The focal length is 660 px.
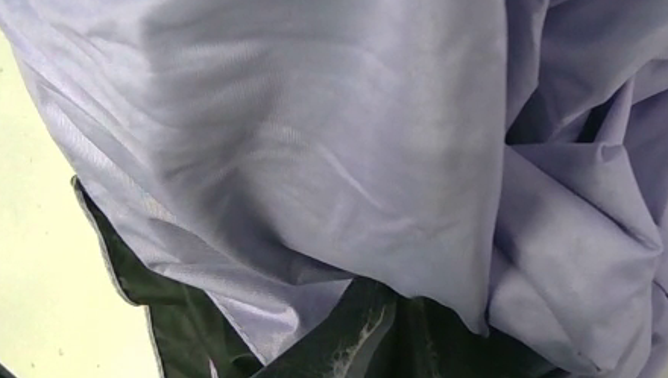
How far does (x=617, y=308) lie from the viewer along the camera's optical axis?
109 mm

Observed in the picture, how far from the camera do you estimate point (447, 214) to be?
0.108 m

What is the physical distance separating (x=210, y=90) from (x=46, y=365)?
22.5cm

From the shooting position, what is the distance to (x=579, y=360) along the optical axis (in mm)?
110

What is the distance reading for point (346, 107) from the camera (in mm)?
114

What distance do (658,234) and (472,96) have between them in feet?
0.141

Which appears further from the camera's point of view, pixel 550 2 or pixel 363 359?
pixel 550 2

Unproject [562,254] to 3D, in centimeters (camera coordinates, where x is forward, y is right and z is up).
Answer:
(10.8, 3.9, -1.1)

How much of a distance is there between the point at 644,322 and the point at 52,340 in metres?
0.252

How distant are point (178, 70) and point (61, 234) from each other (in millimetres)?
178

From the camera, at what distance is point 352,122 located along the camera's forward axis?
0.374ft

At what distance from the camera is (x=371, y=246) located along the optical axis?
11.7cm

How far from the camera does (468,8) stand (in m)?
0.100

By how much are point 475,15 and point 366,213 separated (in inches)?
1.52

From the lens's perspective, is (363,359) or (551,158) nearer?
(363,359)

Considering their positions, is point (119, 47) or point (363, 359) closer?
point (363, 359)

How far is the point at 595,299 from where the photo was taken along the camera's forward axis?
0.351 feet

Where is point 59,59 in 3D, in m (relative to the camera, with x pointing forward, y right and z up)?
(0.137, -0.054, 0.025)

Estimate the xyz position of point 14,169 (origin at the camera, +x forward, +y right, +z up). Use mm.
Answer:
(296, -135, 8)

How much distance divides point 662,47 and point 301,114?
0.209 ft

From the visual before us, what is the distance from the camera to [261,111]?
0.122 m
